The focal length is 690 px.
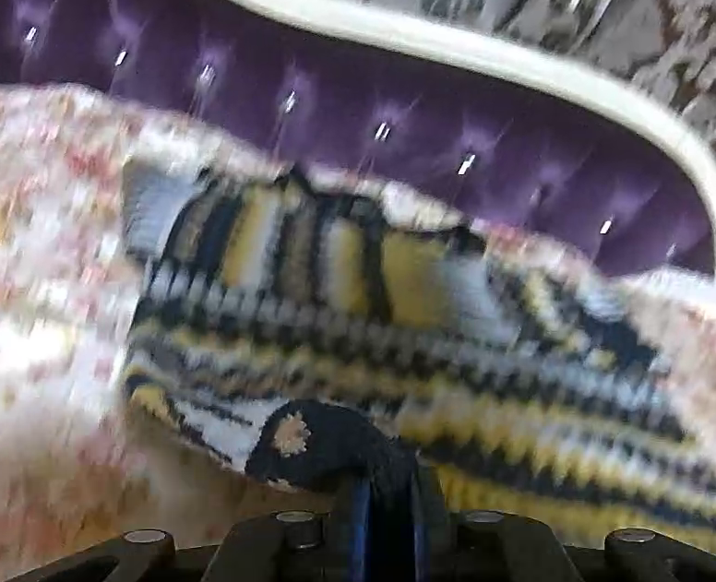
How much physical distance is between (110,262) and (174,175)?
12.0 cm

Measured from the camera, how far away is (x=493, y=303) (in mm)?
481

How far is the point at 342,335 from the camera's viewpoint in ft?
1.30

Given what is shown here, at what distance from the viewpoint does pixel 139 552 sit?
87mm

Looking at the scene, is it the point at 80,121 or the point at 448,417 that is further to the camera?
the point at 80,121

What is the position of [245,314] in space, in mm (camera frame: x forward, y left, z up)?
(375, 61, -13)

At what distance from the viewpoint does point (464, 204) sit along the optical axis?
704 millimetres

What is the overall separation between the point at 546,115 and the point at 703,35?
22.3 cm

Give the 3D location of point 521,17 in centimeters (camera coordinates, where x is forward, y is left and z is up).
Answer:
(66.5, -16.7, 28.8)

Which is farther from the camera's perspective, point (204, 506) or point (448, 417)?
point (448, 417)

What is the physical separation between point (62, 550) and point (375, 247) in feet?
1.06

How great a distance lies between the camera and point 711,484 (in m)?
0.40

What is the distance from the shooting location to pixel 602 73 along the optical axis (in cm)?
70.1

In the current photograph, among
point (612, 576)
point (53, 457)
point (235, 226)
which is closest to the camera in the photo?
point (612, 576)

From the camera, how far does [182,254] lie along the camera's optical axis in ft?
1.25

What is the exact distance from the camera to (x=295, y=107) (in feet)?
2.19

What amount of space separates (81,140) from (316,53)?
266mm

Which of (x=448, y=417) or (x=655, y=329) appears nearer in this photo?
(x=448, y=417)

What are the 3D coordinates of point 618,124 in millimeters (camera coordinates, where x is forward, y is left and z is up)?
(701, -282, 186)

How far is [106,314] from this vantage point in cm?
33.7

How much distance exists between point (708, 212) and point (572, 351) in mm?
416

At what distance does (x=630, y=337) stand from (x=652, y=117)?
32.3 cm

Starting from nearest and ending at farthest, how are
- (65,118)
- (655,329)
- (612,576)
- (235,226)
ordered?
(612,576)
(235,226)
(65,118)
(655,329)
